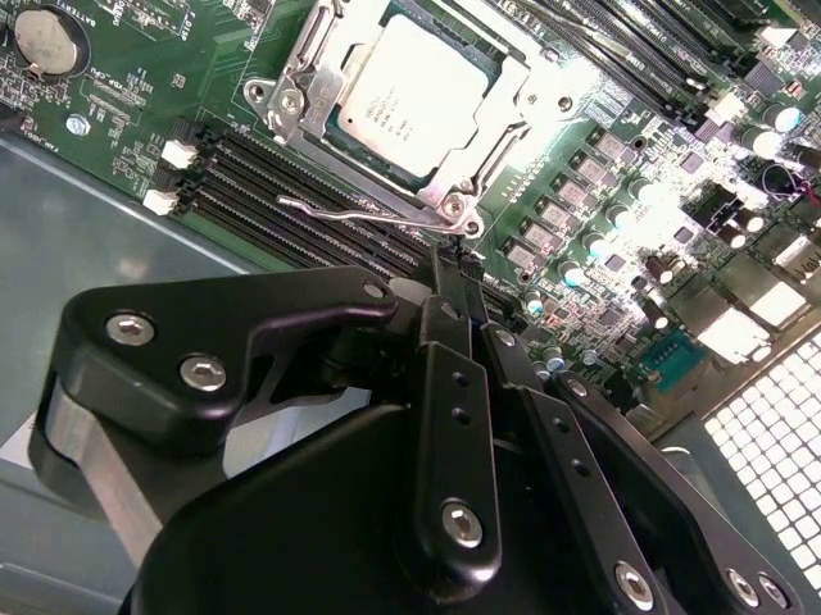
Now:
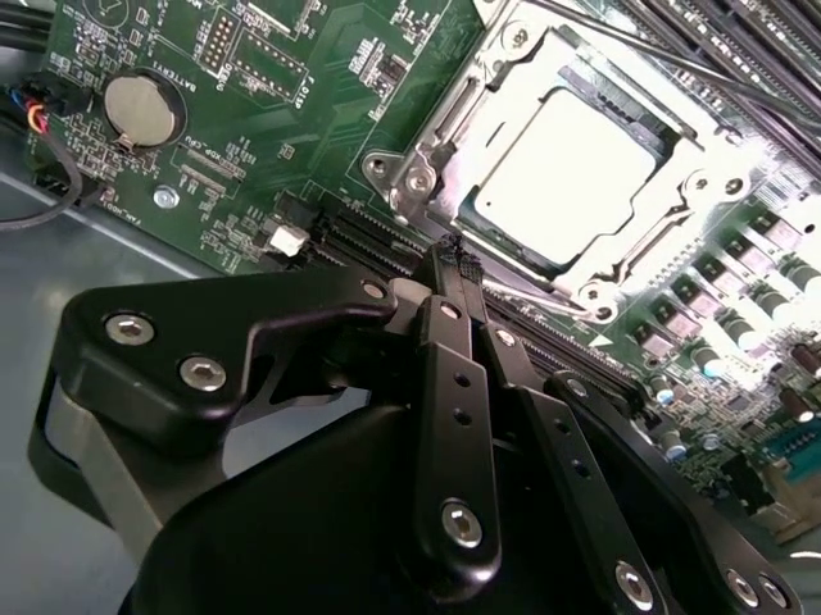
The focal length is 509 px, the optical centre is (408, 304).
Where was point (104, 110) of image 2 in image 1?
[16, 42]
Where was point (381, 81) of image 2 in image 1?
[251, 14]
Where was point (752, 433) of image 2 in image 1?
[626, 348]
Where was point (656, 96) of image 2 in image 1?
[486, 24]
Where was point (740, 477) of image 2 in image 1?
[618, 389]
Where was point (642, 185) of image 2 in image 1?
[480, 101]
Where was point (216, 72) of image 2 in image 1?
[111, 8]
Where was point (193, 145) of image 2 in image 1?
[97, 76]
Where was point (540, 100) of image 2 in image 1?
[381, 24]
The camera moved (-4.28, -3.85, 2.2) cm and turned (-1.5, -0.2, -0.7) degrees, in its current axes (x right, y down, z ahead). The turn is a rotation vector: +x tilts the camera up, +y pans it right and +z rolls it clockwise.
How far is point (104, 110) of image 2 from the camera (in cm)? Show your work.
In image 1: (16, 42)
Lens distortion: small
With the camera's turn undone = (16, 42) rotated by (1.5, 0.2, 0.7) degrees = (17, 21)
Disparity in y = 21 - 110 = -89 px
Pixels from centre = 21 - 304 = -283 px
Depth = (focal length * move down - pixels from centre * move ahead) / disparity = (509 * (-3.85) - (-283) * 2.2) / (-89) = (-1959.65 - (-622.6)) / (-89) = -1337.05 / (-89) = 15.0 cm
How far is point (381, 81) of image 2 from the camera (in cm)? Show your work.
In image 1: (251, 14)
Lens distortion: small
With the camera's turn undone = (251, 14) rotated by (1.5, 0.2, 0.7) degrees = (254, -6)
Disparity in x = 254 - 381 = -127 px
Pixels from centre = 254 - 408 = -154 px
Depth = (focal length * move right - pixels from centre * move ahead) / disparity = (509 * (-4.28) - (-154) * 2.2) / (-127) = (-2178.52 - (-338.8)) / (-127) = -1839.72 / (-127) = 14.5 cm
